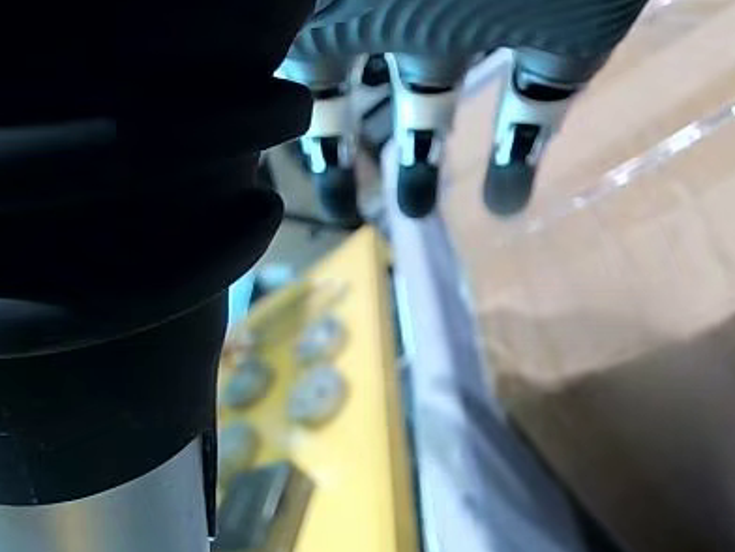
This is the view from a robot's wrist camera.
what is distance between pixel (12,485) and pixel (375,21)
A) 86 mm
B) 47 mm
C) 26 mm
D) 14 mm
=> A)
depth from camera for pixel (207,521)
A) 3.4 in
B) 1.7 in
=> A)
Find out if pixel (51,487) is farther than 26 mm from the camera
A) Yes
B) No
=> A)
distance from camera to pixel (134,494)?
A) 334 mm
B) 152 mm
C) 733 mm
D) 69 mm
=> D)
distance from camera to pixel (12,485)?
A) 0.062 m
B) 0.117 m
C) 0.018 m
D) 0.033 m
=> A)
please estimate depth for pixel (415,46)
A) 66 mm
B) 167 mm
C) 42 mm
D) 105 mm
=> D)
